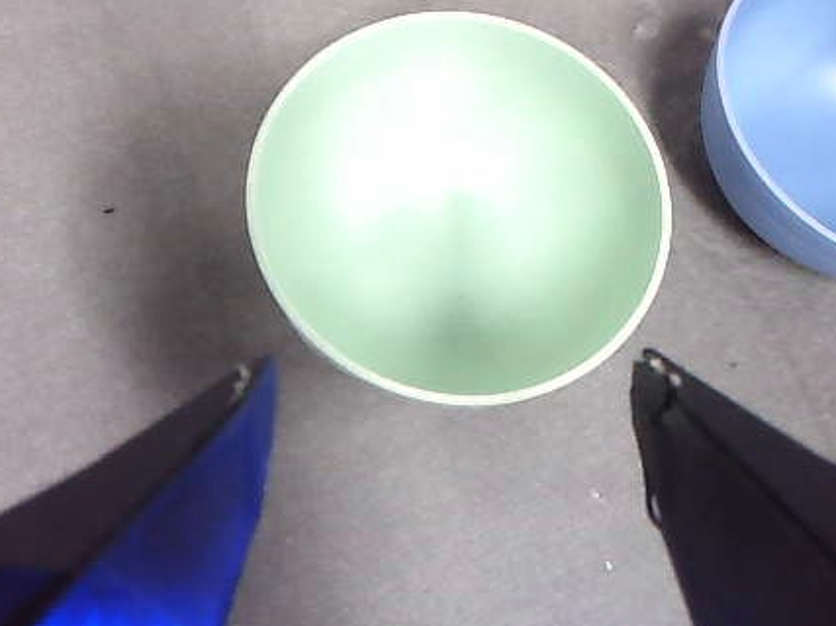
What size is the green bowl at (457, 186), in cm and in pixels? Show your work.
Actual size ≈ 14.6 cm
Edge pixels: (247, 208), (668, 208)
Apparent size = 668 - 247 = 421 px
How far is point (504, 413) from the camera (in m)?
0.362
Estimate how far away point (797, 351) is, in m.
0.385
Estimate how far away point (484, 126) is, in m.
0.381
